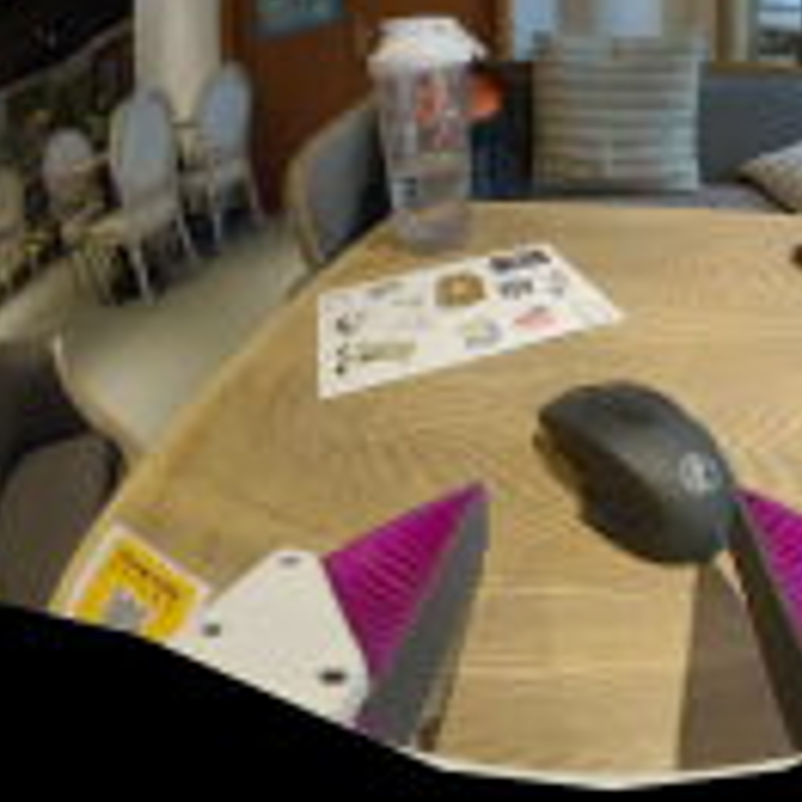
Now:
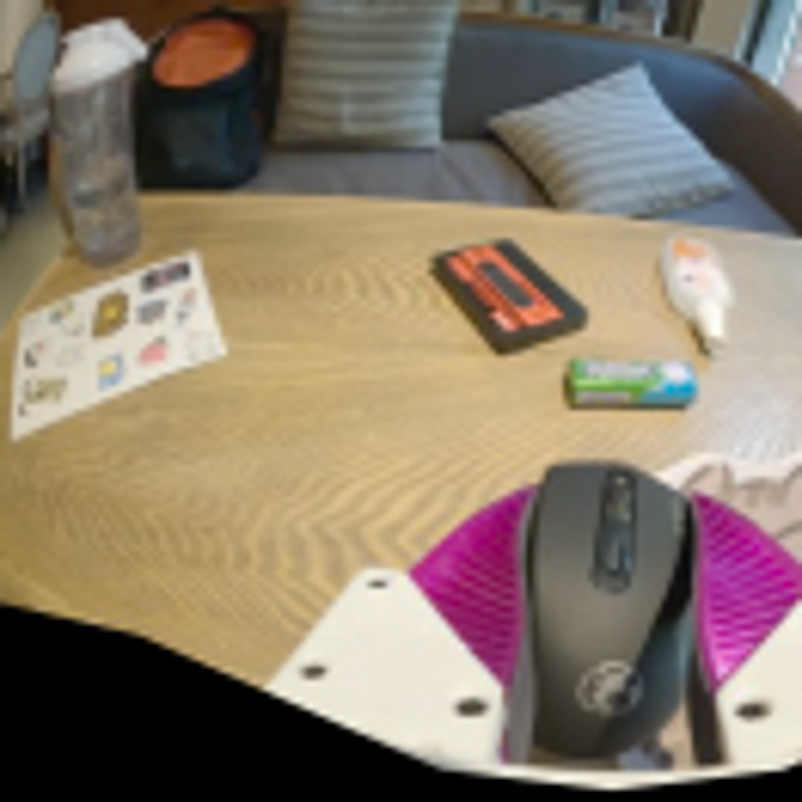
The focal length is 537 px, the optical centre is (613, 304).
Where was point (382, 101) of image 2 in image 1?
[641, 146]
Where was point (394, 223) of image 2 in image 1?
[738, 226]
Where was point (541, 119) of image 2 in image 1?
[794, 161]
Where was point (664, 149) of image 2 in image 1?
out of view
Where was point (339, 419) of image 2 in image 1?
[765, 365]
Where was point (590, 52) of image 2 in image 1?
out of view
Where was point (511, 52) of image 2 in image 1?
[755, 98]
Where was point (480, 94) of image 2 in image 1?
[731, 140]
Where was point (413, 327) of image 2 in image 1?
[798, 300]
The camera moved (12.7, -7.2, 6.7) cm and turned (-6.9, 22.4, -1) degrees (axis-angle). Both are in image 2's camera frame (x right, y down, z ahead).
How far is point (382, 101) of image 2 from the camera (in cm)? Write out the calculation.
Same point in image 1: (641, 146)
Lens distortion: too large to triangulate
Depth ~ 111.2 cm
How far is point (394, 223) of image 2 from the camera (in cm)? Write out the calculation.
Same point in image 1: (738, 226)
Lens distortion: too large to triangulate
Depth ~ 48.7 cm
